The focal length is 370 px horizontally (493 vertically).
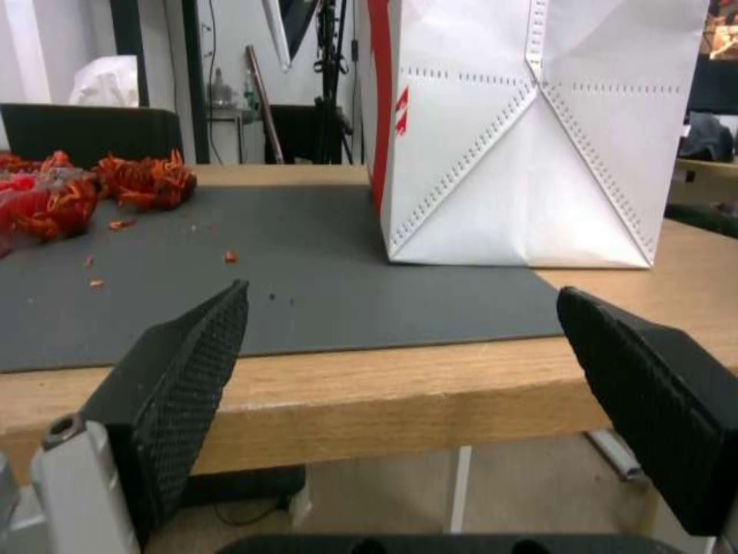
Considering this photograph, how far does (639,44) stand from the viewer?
0.225 metres

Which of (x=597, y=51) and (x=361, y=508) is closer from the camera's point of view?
(x=597, y=51)

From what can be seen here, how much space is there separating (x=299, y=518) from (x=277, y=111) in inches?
84.71

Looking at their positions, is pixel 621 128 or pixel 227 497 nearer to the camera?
pixel 621 128

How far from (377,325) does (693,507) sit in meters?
0.123

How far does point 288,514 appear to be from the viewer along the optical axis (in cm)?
106.7

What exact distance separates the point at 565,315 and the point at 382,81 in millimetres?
190

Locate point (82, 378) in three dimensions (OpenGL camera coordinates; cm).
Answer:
(-11.6, -2.9, -14.6)

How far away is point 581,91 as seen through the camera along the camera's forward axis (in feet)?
0.756

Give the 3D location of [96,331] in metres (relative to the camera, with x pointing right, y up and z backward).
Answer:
(-0.133, -0.018, -0.176)

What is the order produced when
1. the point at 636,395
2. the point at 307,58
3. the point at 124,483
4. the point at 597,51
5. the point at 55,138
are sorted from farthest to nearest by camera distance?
the point at 307,58 > the point at 55,138 > the point at 597,51 > the point at 636,395 > the point at 124,483

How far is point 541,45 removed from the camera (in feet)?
0.737

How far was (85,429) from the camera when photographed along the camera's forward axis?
6.3cm

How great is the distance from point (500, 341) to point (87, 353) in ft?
0.601

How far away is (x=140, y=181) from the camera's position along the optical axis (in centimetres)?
42.4

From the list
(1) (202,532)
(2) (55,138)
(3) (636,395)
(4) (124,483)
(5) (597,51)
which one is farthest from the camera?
(1) (202,532)

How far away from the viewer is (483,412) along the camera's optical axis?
139mm

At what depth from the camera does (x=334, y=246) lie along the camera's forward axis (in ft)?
0.926

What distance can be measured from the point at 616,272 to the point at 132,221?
40.1cm

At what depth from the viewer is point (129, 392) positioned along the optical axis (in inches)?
2.81

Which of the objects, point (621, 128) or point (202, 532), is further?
point (202, 532)

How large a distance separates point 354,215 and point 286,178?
0.277m

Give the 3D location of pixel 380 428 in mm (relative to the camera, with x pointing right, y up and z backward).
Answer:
(3, -40, -134)
